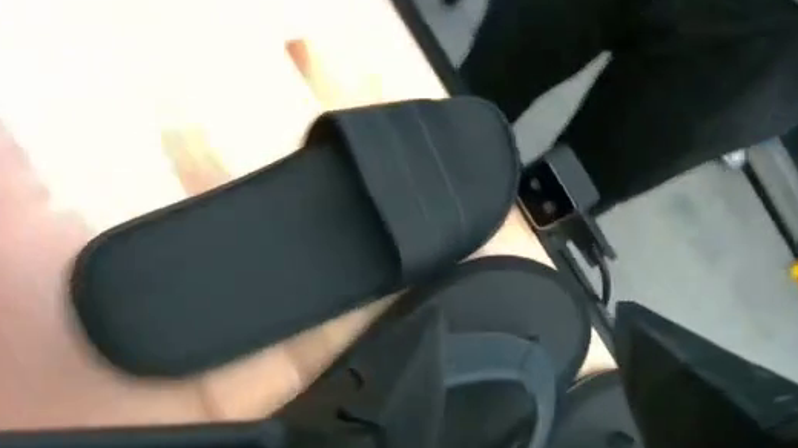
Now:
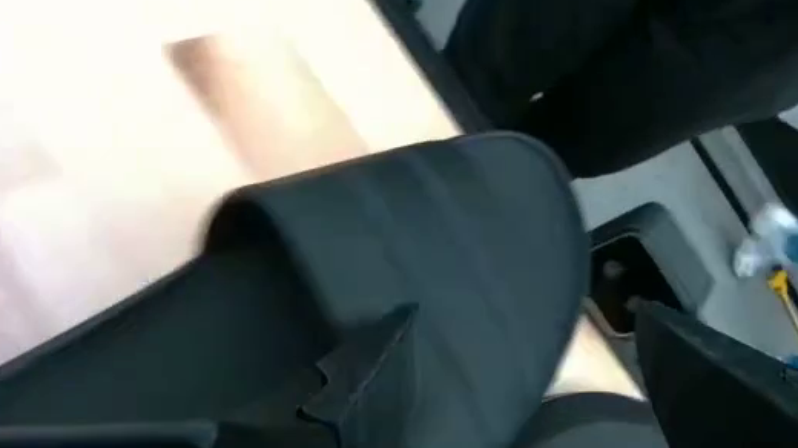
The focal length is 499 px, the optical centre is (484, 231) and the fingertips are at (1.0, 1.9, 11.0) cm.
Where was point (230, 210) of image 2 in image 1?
[320, 125]
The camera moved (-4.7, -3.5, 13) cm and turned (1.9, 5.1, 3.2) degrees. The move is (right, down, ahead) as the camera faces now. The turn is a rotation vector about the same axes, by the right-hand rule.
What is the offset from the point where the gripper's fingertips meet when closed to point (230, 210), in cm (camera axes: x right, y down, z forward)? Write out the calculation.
In image 1: (320, 125)
Lens distortion: small
Corrected for the turn = (320, 125) rotated by (-1.9, -5.1, -3.2) degrees = (265, 150)
Shift in y = 150 - 210 = -60 px
Pixels from centre = 150 - 231 = -81 px
Depth = (focal length × move down - pixels from centre × move ahead) / shift = (499 × (-3.5) - (-81) × 13) / (-60) = (-1746.5 - (-1053)) / (-60) = -693.5 / (-60) = 11.6 cm
Right of the camera = (x - centre x) × depth / focal length = (230 - 484) × 11.6 / 499 = -5.9 cm
Down from the camera = (y - centre y) × depth / focal length = (210 - 231) × 11.6 / 499 = -0.5 cm
From the fingertips = (right, down, depth) - fingertips = (-5.9, -0.5, 11.6) - (1.0, 1.9, 11.0) = (-6.9, -2.4, 0.6) cm
Would the fingertips close on that exact spot? no
